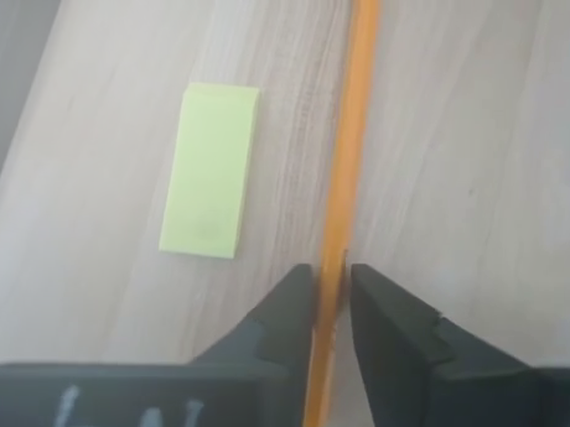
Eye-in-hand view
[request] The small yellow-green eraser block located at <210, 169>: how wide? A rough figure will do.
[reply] 2 centimeters
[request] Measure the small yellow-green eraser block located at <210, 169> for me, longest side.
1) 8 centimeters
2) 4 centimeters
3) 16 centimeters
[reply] 2)
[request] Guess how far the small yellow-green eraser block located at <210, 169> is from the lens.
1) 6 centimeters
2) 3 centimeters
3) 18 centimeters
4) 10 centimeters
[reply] 4)
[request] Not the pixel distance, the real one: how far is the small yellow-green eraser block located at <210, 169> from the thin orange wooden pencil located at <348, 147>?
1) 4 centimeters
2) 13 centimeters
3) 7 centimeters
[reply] 1)
